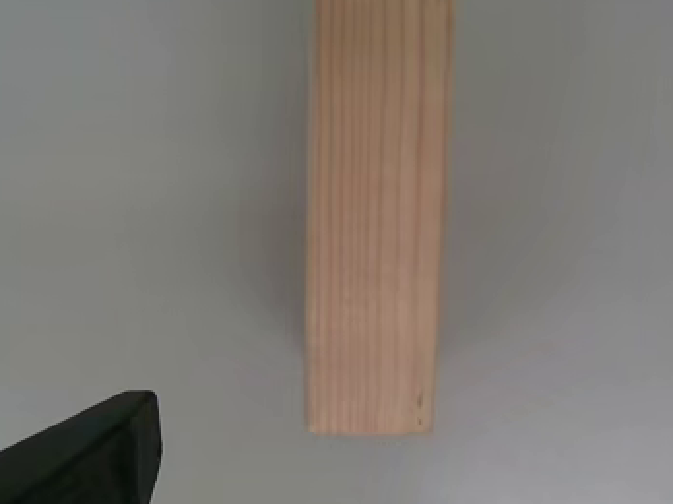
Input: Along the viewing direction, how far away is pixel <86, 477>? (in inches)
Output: 3.3 in.
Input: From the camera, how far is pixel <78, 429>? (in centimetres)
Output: 8.9 cm.
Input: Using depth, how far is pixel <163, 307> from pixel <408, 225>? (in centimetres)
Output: 11.0 cm.
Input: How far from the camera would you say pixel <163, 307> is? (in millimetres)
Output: 269 mm.
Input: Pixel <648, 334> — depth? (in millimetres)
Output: 257 mm.
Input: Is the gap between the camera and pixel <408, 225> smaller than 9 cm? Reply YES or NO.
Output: NO.
